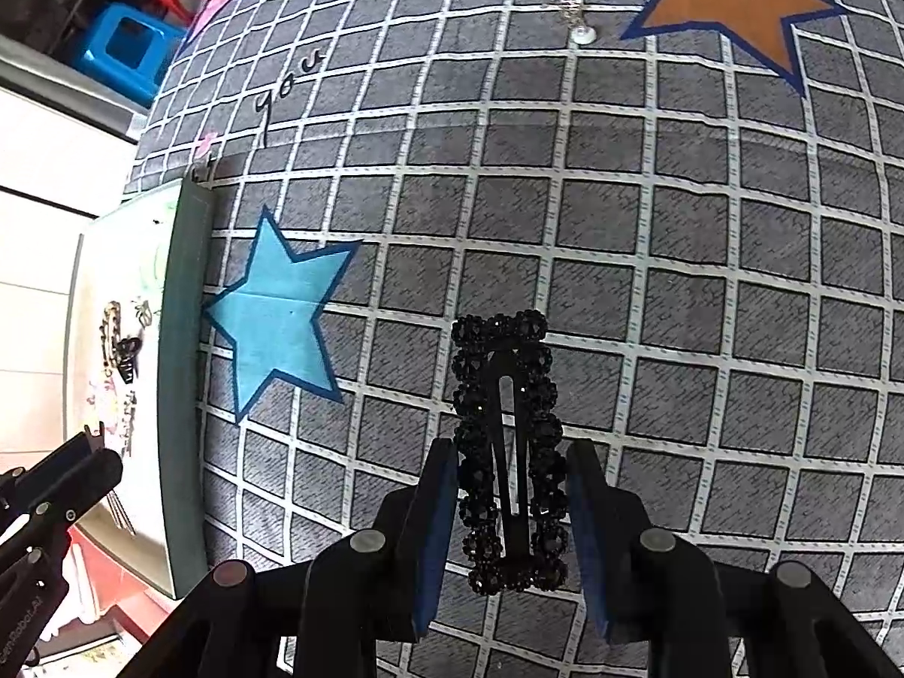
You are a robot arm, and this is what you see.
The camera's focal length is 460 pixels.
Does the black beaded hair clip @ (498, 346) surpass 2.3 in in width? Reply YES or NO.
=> NO
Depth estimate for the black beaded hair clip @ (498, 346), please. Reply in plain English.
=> Approximately 5 in.
